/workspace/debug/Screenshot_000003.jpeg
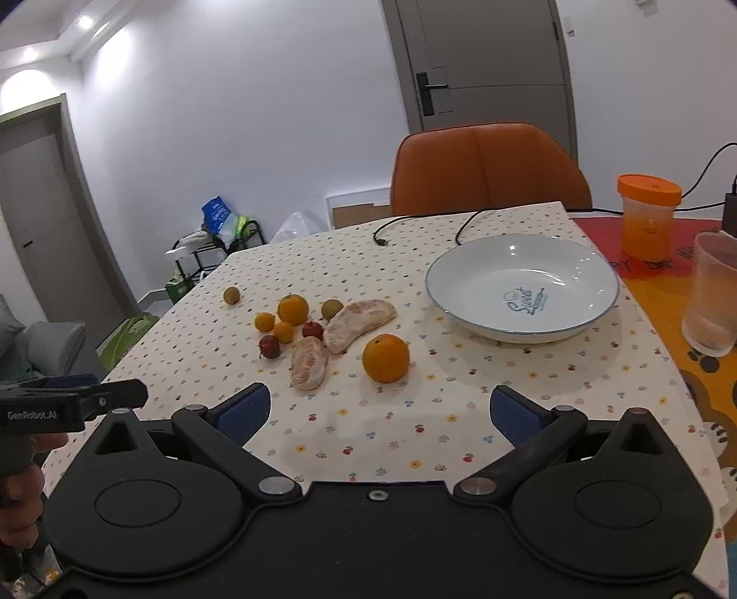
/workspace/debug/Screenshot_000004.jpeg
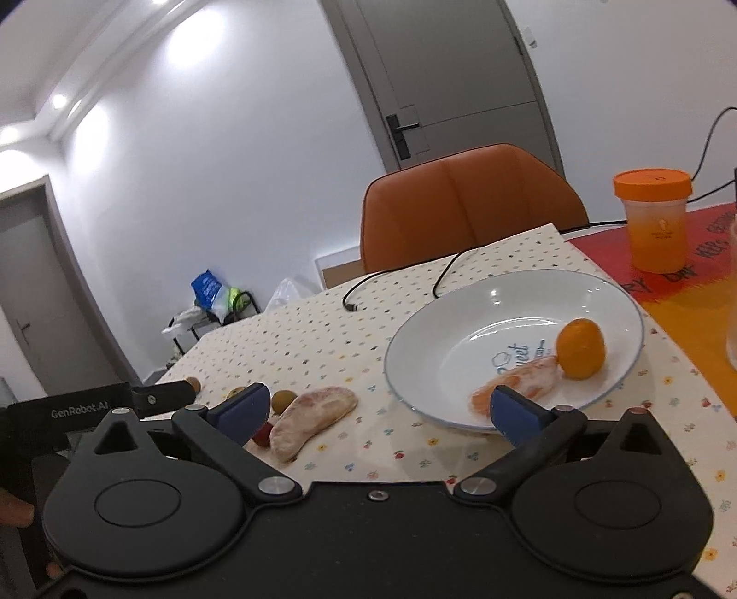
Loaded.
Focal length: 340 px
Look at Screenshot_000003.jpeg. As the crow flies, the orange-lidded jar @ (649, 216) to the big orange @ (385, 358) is 15.4 inches.
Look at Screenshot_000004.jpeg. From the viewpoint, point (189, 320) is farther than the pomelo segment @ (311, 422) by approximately 64.8 inches.
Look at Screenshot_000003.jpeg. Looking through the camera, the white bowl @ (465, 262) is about 16.0 inches away.
